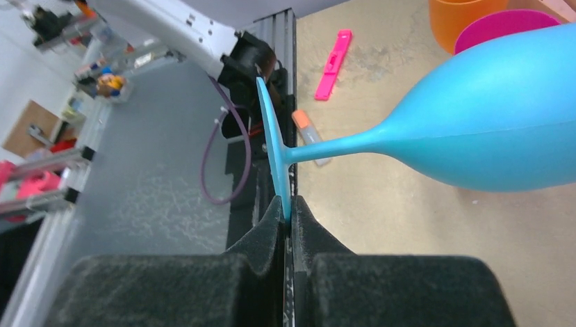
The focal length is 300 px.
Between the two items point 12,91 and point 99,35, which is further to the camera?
point 12,91

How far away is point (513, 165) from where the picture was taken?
12.6 centimetres

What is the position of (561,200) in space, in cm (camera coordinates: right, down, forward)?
(30.6, 4.2, 32.9)

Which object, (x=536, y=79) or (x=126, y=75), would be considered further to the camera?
(x=126, y=75)

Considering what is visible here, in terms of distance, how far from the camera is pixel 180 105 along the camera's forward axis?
2.227 ft

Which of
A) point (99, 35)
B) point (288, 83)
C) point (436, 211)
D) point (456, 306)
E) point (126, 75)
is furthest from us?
point (99, 35)

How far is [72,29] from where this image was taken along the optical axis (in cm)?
126.9

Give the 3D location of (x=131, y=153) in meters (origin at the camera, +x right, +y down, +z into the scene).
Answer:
(-0.342, -0.022, 0.663)

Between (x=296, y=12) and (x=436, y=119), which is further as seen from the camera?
(x=296, y=12)

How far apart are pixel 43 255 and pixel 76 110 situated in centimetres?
236.6

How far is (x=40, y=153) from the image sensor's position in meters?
2.344

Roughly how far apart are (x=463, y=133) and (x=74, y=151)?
2.703 feet

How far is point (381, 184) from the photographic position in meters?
0.420

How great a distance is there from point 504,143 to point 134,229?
580mm

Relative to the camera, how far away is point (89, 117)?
79.4cm

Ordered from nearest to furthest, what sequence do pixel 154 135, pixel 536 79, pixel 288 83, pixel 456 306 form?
pixel 456 306, pixel 536 79, pixel 288 83, pixel 154 135

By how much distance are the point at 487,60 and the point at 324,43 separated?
0.519 m

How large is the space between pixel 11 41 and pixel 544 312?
325.1cm

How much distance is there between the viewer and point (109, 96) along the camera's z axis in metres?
0.767

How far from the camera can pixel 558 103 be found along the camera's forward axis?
0.372 feet

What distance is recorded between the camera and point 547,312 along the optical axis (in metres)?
0.289

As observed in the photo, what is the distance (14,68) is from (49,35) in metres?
1.447

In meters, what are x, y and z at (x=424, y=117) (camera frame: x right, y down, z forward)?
(0.060, -0.020, 0.131)
